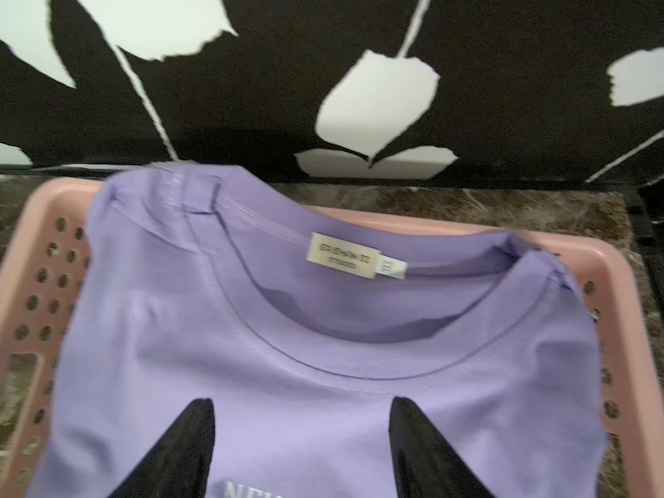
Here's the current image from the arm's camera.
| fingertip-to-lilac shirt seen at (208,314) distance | 0.083 m |
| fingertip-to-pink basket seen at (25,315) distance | 0.162 m |
